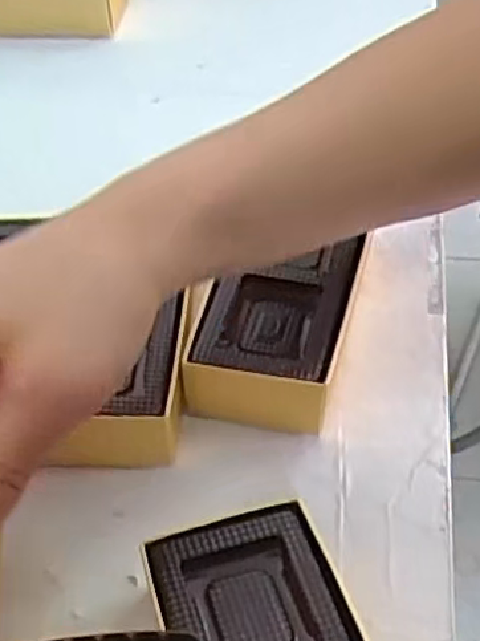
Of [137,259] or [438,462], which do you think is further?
[438,462]

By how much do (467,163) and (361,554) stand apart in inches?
5.67

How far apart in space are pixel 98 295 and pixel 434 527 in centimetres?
15.5

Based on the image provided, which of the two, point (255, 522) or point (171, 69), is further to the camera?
point (171, 69)

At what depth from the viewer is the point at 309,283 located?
35.3 cm

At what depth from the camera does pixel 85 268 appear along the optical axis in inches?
9.07

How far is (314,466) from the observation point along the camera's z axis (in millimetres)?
325

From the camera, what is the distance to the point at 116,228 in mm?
245

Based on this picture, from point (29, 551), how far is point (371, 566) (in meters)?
0.122

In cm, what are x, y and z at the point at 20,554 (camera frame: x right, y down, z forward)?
(-7.9, 8.4, 29.8)

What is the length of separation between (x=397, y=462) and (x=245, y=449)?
0.058 m

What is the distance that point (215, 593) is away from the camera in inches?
10.30

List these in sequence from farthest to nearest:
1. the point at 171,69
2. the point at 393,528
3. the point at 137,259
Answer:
the point at 171,69 → the point at 393,528 → the point at 137,259

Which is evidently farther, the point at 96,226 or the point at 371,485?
the point at 371,485

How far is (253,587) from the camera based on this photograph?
0.264 metres

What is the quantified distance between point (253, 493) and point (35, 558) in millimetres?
84

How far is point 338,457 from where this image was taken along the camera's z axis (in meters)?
0.327

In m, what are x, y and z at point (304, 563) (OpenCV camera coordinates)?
(0.021, 0.077, 0.266)

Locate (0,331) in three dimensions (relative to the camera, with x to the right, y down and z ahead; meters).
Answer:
(-0.060, 0.003, 0.216)

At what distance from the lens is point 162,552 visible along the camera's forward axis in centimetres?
26.6

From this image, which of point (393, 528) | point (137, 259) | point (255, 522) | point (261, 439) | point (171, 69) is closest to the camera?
point (137, 259)

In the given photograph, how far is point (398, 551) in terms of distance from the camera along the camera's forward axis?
0.977 ft

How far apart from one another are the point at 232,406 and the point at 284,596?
91 mm
